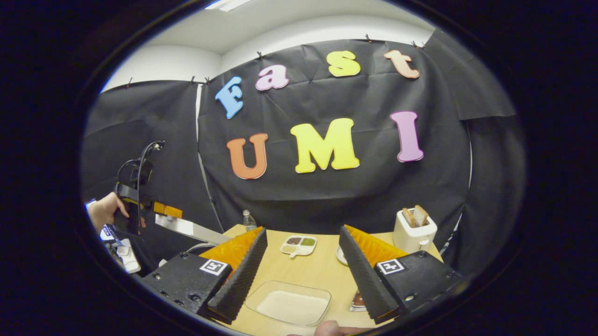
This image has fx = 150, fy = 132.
How far back from the lens is pixel (306,141)?
Answer:
82.8 cm.
Please give distance of pixel (218,104) from pixel (306,141).
Answer:
76.7 cm.
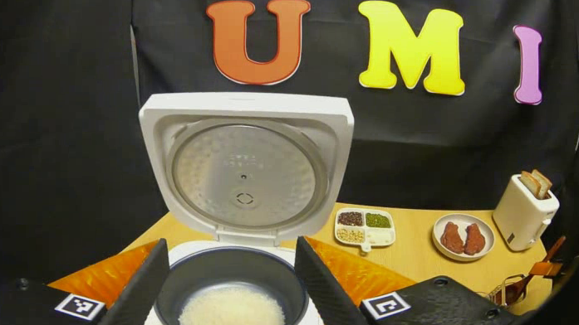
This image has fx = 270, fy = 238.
How far back from the lens is pixel (108,70)?
Answer:
62.4 cm.
Please give distance of pixel (223,253) from pixel (213,38).
Answer:
65.0 cm.
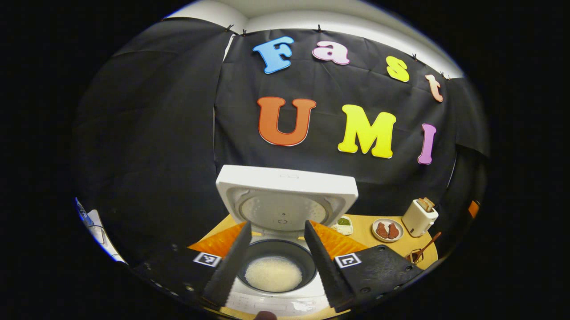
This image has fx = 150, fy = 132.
How far back from the lens is pixel (385,163)?
Answer:
65.5 cm.
Please give distance of pixel (243,153) from pixel (206,222).
Answer:
61.7 cm.
